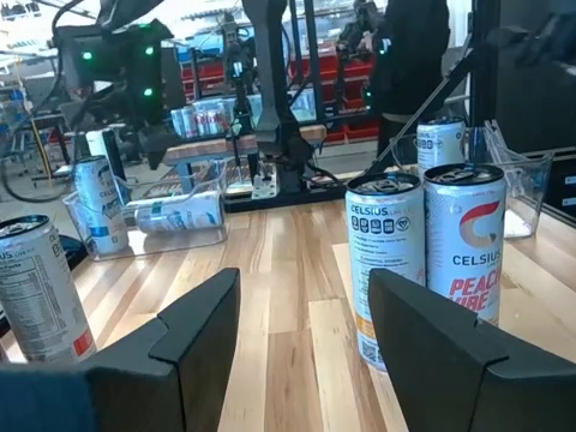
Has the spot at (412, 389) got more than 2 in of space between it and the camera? yes
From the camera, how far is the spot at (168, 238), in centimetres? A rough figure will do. 67 cm
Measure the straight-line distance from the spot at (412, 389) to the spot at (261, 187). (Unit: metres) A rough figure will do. 0.75 m
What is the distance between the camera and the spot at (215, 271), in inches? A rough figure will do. 21 in
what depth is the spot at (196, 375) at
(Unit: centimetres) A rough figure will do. 7 cm
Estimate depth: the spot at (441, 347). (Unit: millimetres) 70 mm
